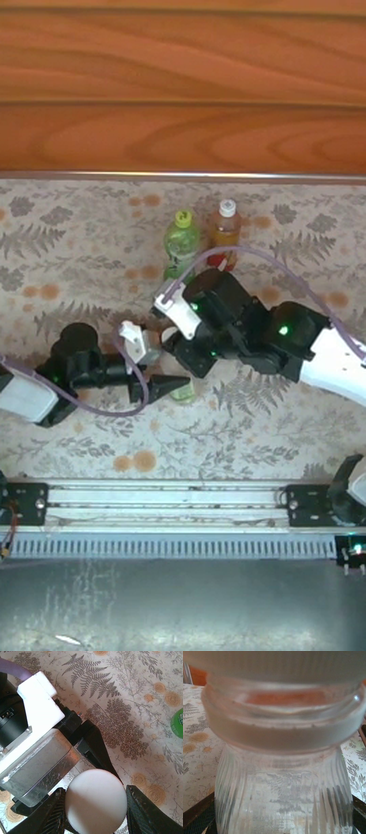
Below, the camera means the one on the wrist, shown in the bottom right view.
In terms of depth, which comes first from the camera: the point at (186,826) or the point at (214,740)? the point at (186,826)
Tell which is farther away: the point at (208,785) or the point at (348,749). the point at (348,749)
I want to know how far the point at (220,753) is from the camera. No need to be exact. 298 mm
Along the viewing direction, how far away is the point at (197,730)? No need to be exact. 364 mm
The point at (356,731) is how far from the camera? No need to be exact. 414 mm
